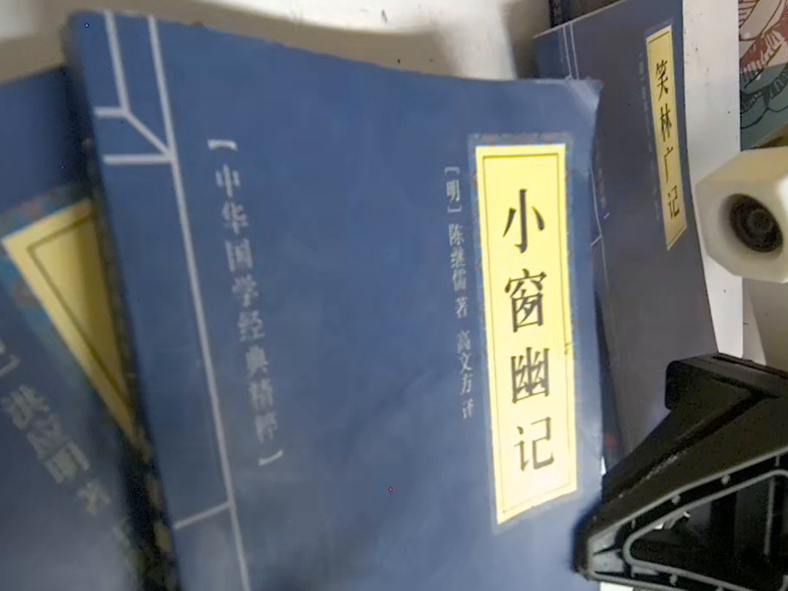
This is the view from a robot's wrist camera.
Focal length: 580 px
Q1. From the camera, how far is the yellow label at (522,236)? (Unit: centimeters) No need to be exact. Leave out the unit.
A1. 14

Q2. dist the book at (346,214) to the yellow label at (522,236)? (Unit: centimeters) No need to be exact. Leave out the unit.
A2. 5

Q3. Roughly how long would you say the yellow label at (522,236) is? (Unit: centimeters) No need to be exact. Leave out the unit.
A3. 9

Q4. From the camera, how far is the book at (346,214)? (Unit: centimeters) No need to be exact. Leave out the unit.
A4. 11

